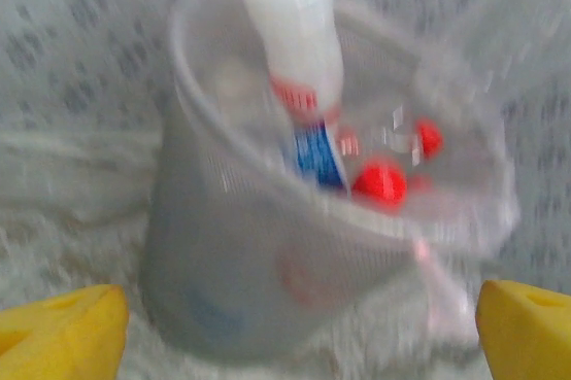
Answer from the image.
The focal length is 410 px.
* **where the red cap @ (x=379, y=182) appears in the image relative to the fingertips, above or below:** above
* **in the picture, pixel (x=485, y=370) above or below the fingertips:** below
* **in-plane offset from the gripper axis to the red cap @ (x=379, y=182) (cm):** right 5 and down 4
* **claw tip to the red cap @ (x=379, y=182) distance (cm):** 14
